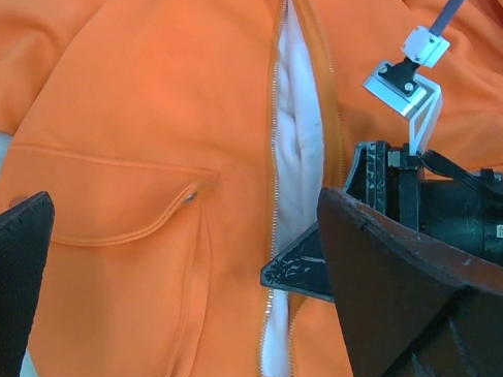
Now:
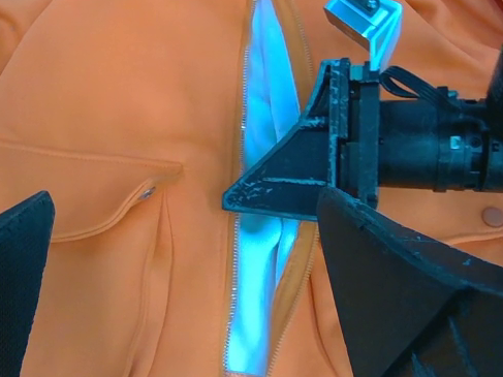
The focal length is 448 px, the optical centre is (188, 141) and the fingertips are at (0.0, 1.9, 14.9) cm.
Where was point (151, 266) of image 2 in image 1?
[191, 270]
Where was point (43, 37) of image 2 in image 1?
[83, 50]
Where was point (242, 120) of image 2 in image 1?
[272, 135]
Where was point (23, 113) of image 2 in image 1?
[64, 122]
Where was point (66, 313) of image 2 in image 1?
[114, 315]
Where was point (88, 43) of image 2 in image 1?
[125, 58]
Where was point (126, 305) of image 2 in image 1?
[168, 308]
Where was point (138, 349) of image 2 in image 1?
[180, 350]
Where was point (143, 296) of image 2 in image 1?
[183, 299]
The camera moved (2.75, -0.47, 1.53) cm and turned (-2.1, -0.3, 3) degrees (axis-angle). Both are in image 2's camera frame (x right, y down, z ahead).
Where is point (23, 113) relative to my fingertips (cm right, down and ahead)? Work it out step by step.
Match in image 1: (64, 122)
Lens distortion: small
Without the rotation = (64, 122) rotated by (2.1, 0.3, -3) degrees = (65, 112)
Disparity in x = 65 - 23 = 42 px
Pixels from centre = 65 - 188 = -123 px
Depth = (focal length * move right - pixels from centre * move ahead) / disparity = (448 * 2.75 - (-123) * 1.53) / 42 = (1232 - (-188.19)) / 42 = 1420.19 / 42 = 33.8 cm
Right of the camera = (x - centre x) * depth / focal length = (23 - 188) * 33.8 / 448 = -12.4 cm
Down from the camera = (y - centre y) * depth / focal length = (113 - 141) * 33.8 / 448 = -2.1 cm
From the fingertips = (right, down, depth) - fingertips = (-12.4, -2.1, 33.8) - (0.0, 1.9, 14.9) = (-12.4, -4.0, 18.9) cm
Between the fingers? no
